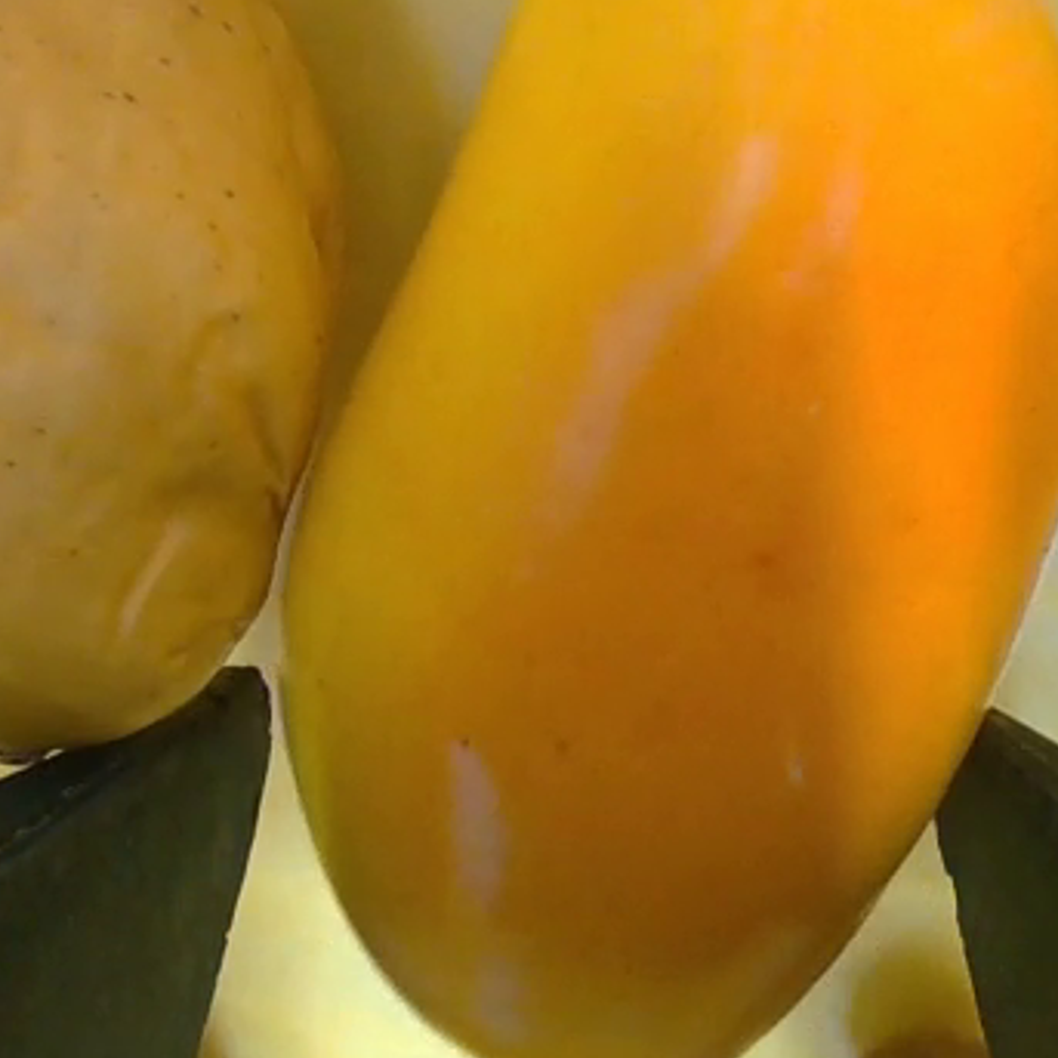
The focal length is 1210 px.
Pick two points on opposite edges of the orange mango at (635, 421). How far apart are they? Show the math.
True size ≈ 6.3 cm
Opposite edges: (387, 317), (1030, 588)
Apparent size = sqrt((1030 - 387)^2 + (588 - 317)^2) = 698 px
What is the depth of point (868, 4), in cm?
9.2
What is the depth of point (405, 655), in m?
0.10
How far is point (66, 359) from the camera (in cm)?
9.4
